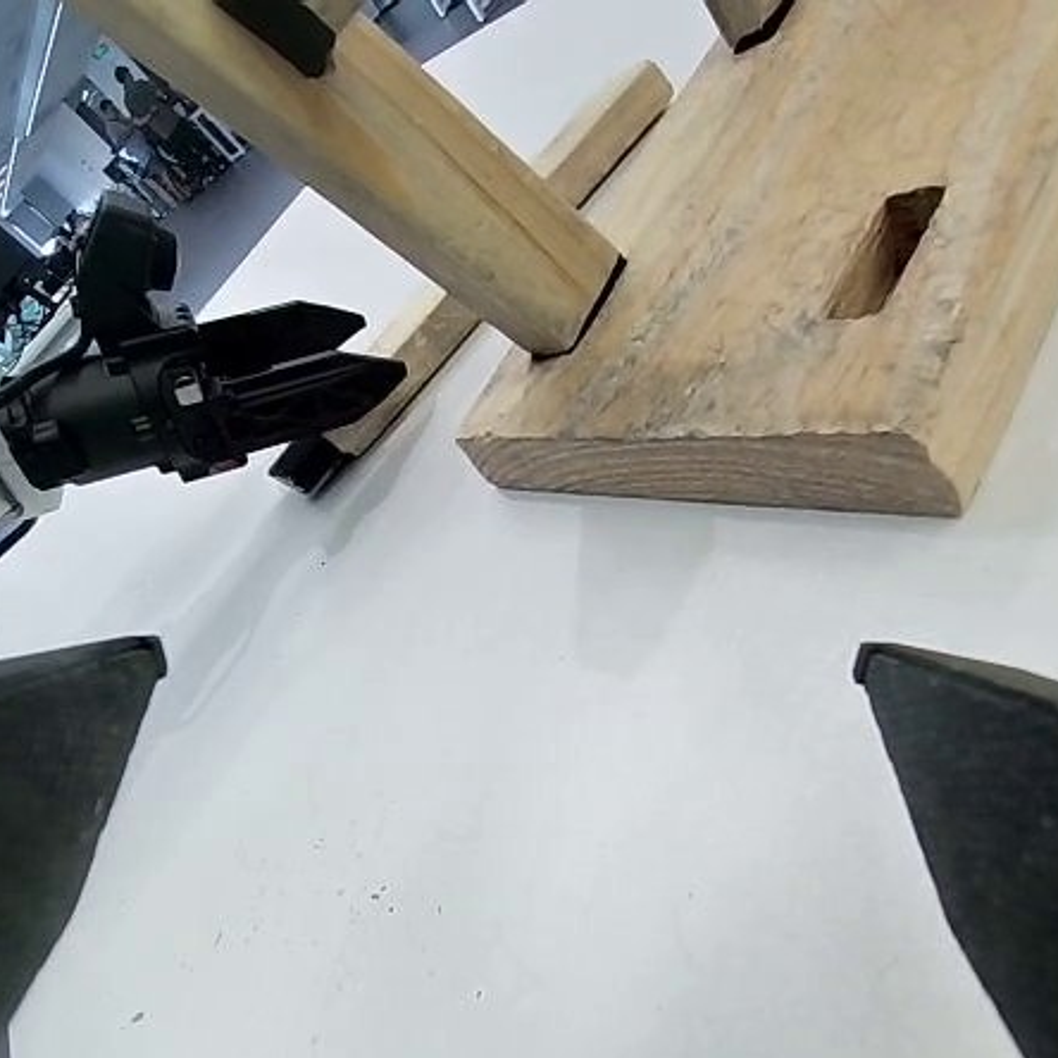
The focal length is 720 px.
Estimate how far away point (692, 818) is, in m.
0.133
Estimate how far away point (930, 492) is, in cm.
13.2
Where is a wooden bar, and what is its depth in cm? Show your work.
Position in the image: (370, 132)
Endpoints: (313, 186), (409, 59)
Apparent size = √((409 − 313)² + (186 − 59)²) = 159 px
Physical size ≈ 3.8 cm
Distance from the camera = focal length × physical size ÷ apparent size = 720 × 3.8 ÷ 159 = 17.2 cm
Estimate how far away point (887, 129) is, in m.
0.171
